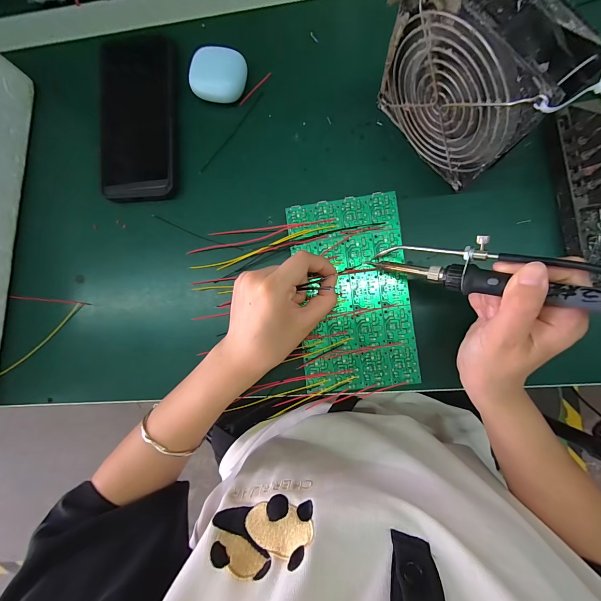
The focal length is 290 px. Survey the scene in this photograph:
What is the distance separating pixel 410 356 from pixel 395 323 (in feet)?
0.105

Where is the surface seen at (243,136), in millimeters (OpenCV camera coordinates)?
(-58, -167, 295)

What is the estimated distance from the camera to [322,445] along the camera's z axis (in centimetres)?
30.0

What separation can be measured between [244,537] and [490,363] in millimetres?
201

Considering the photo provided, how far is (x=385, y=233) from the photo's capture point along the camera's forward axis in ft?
0.870

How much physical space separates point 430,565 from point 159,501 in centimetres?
22.1

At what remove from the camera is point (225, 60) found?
0.925 ft

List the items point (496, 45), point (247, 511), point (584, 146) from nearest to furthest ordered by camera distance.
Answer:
point (496, 45)
point (247, 511)
point (584, 146)

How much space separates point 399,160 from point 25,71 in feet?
1.334

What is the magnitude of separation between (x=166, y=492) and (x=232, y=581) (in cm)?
13.9

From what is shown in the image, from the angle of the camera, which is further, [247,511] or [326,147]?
[326,147]

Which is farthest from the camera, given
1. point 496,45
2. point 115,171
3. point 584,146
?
point 115,171

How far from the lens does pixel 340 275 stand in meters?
0.268

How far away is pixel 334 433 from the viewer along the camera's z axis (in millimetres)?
310

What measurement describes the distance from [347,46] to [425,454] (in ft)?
1.281

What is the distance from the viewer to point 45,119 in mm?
317

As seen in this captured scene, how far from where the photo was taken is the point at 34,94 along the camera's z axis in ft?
1.028

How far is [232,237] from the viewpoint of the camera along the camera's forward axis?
29.2 cm

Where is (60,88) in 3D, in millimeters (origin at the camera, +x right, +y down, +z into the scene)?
(-262, -232, 316)

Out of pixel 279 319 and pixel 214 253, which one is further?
pixel 214 253

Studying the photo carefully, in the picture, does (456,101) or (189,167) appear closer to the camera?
(456,101)

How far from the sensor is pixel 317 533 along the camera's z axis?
0.169m

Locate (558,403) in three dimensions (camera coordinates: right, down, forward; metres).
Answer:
(0.835, 0.334, 0.934)
